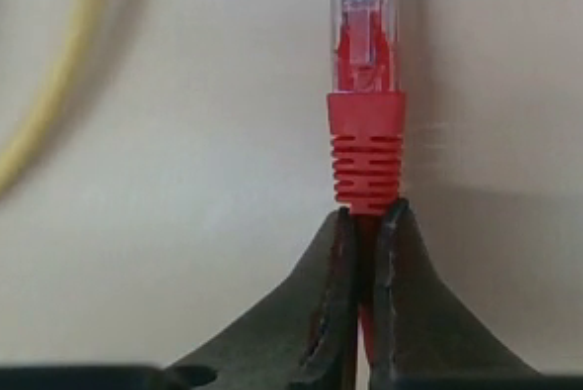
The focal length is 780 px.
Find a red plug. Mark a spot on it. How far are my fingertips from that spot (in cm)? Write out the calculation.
Where the fingertips would meet: at (373, 228), depth: about 14.9 cm
Red plug: at (364, 101), depth: about 13.8 cm
Ahead = object depth - fingertip depth = 13.8 - 14.9 = -1.1 cm
Right of the fingertips: about -0.1 cm
Down from the fingertips: about -2.4 cm
Straight-line distance = sqrt(ahead^2 + right^2 + down^2) = sqrt((-1.1)^2 + (-0.1)^2 + (-2.4)^2) = 2.6 cm
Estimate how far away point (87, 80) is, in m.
0.167
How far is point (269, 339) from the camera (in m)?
0.085
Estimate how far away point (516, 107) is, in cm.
15.2
